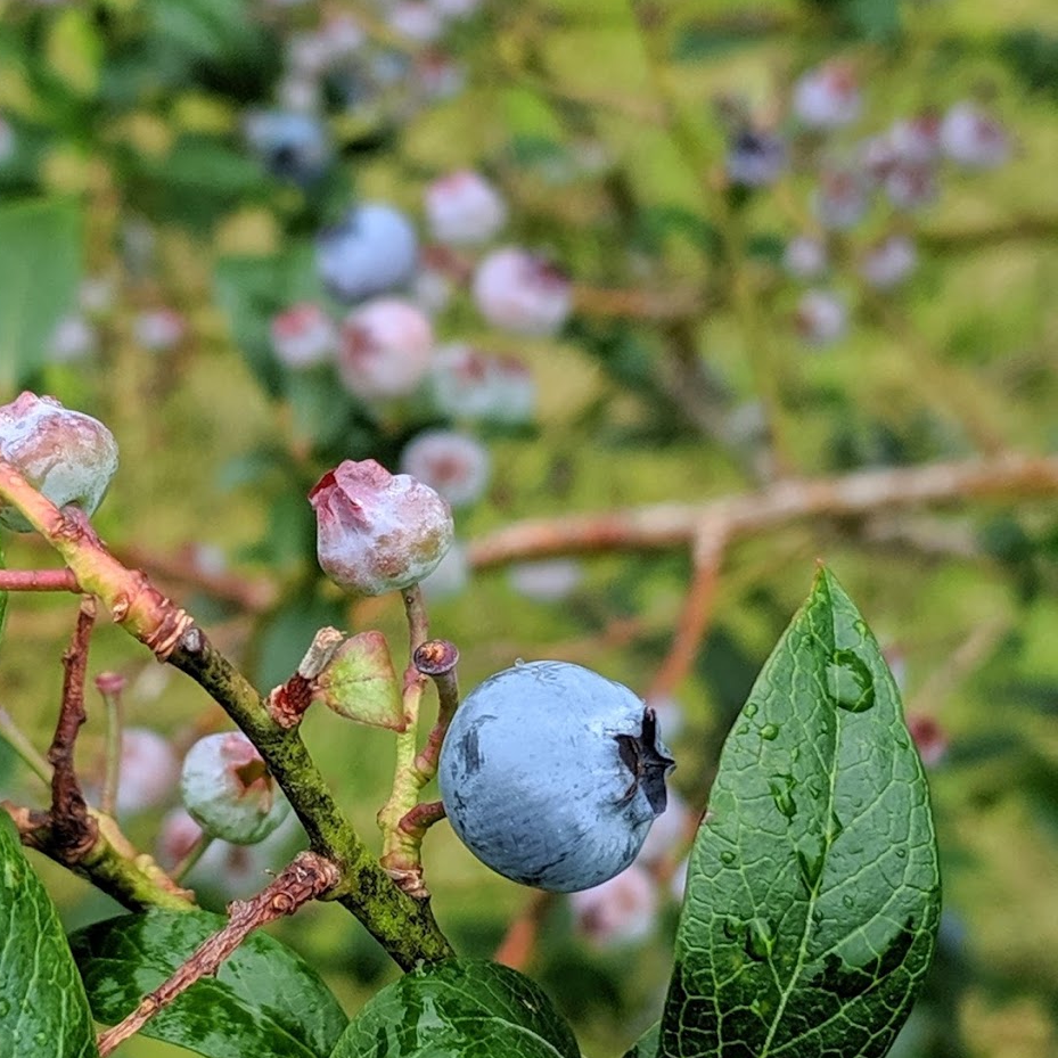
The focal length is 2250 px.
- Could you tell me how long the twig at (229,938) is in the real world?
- around 1.9 cm
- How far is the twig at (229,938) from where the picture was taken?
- around 14.3 cm
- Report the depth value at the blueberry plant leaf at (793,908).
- around 14.7 cm
